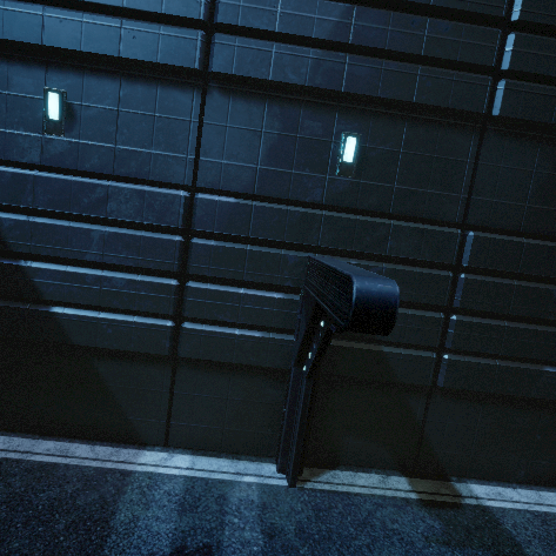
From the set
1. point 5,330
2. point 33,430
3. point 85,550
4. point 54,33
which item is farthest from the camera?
point 33,430

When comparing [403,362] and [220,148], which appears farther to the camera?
[403,362]

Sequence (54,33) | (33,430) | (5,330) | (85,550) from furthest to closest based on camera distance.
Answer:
(33,430)
(5,330)
(54,33)
(85,550)

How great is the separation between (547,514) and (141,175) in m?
11.6

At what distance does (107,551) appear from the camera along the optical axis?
5847 mm

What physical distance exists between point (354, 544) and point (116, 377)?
19.2 ft

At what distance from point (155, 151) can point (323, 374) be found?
241 inches

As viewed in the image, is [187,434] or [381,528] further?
[187,434]

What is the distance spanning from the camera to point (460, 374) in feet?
29.0

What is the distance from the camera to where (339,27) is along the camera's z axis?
7601 mm

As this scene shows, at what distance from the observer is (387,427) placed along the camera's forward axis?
29.9 feet

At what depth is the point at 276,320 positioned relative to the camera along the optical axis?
8300 millimetres

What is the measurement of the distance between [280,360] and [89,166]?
5.85m

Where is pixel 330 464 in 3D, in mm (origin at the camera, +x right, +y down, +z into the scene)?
(1247, 4505, 9149)

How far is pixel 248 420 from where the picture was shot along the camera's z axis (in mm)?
8783

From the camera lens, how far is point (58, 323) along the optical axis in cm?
789

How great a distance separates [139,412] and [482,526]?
766 centimetres

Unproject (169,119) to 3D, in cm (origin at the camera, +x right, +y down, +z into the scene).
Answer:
(-228, -331, 774)

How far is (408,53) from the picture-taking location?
25.6ft

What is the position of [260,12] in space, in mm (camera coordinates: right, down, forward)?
(-369, -5256, 7430)

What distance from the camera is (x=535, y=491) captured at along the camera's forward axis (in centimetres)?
943

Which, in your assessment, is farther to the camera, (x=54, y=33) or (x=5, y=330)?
(x=5, y=330)

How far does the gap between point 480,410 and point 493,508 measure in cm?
203
